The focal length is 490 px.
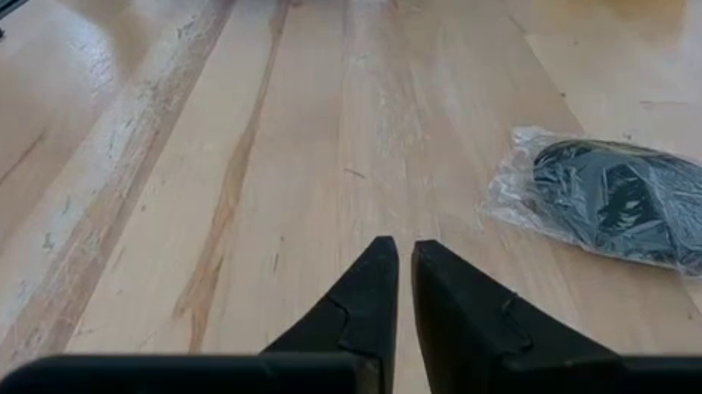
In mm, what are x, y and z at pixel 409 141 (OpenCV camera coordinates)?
(32, -31, 268)

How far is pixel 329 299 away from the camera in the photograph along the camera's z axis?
2.97 inches

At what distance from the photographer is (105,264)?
0.659 ft

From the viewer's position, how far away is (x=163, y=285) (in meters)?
0.193

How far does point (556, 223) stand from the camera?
213 millimetres

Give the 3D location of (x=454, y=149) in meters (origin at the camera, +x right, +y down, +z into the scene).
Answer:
(0.056, -0.026, 0.262)

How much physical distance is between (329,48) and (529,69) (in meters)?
0.143

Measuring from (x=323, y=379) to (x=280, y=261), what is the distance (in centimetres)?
17.0

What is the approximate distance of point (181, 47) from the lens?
0.354 meters

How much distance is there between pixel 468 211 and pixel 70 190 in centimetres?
18.9

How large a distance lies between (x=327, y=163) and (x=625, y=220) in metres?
0.138

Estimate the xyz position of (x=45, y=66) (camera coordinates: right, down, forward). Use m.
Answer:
(-0.208, -0.089, 0.329)

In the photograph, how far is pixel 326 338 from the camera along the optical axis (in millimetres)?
64

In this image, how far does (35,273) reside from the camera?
0.646ft

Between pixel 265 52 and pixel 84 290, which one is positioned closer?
pixel 84 290

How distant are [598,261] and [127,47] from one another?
33.5 centimetres

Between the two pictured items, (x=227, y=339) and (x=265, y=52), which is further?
(x=265, y=52)

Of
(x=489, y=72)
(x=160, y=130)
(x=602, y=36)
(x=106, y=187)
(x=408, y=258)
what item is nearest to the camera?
(x=408, y=258)

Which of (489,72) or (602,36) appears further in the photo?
(602,36)

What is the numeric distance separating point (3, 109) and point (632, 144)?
1.196 ft

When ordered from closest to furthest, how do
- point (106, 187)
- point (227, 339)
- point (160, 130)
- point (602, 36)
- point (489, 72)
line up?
1. point (227, 339)
2. point (106, 187)
3. point (160, 130)
4. point (489, 72)
5. point (602, 36)

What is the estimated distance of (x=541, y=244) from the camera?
21.2 centimetres

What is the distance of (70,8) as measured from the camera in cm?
41.0
